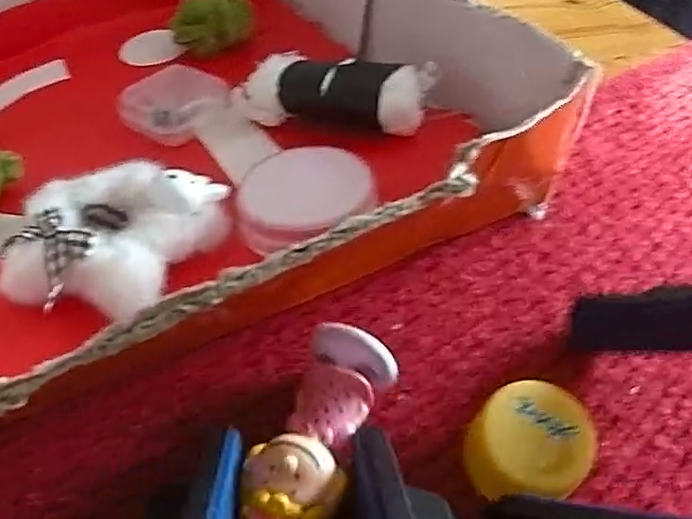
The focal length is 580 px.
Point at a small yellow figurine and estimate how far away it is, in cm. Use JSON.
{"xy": [292, 475], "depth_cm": 10.9}
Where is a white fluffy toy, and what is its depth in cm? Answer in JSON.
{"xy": [103, 236], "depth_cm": 14.1}
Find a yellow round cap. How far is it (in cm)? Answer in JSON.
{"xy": [532, 441], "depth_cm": 11.7}
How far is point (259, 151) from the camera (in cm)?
19.2
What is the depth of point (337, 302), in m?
0.156
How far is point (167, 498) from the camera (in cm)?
9.7
